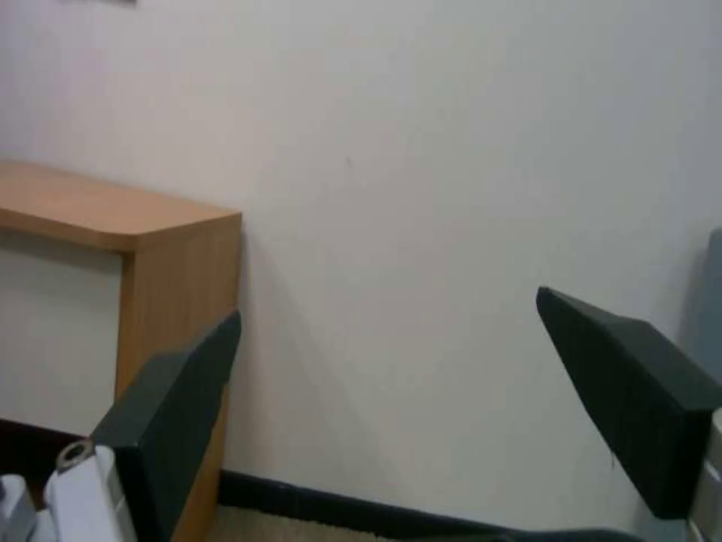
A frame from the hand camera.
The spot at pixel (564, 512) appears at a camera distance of 74.2 cm.
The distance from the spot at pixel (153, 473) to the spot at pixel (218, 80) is 66.2 cm.
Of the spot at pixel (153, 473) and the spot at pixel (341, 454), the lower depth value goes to the spot at pixel (153, 473).
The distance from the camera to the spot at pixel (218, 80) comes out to 63.8 cm.
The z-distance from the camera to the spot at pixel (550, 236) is 66.9 cm.
